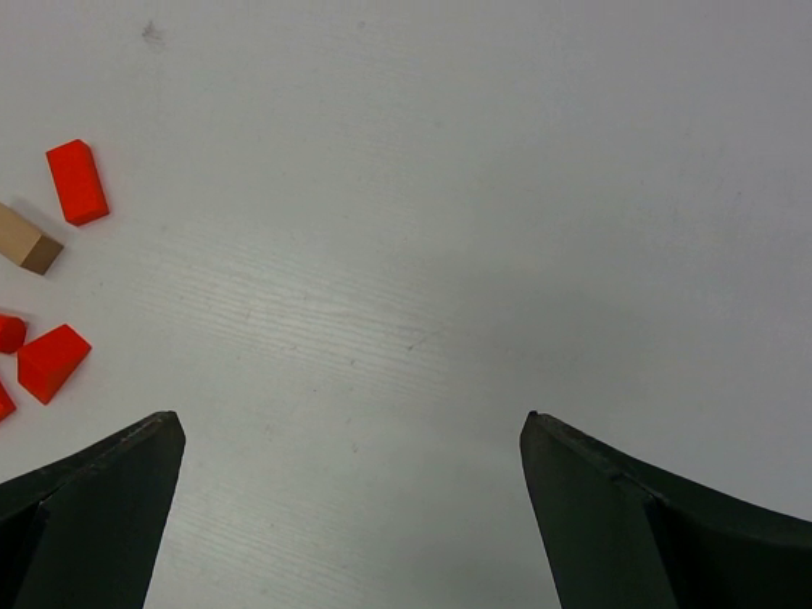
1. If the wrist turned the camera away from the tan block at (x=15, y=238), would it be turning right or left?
right
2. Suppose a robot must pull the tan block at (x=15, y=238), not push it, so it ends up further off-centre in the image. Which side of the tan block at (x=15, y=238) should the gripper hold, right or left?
left
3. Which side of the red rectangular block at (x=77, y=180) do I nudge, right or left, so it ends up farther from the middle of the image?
right
